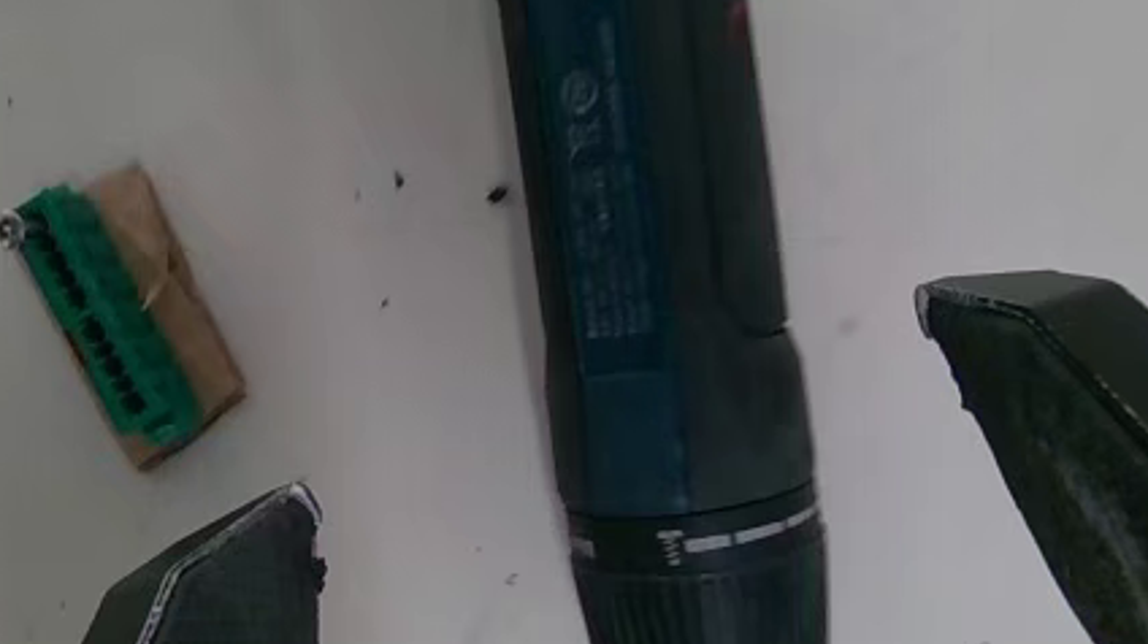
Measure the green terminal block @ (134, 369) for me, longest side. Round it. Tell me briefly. 5 cm or so.
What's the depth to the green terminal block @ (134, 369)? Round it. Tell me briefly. Roughly 17 cm.
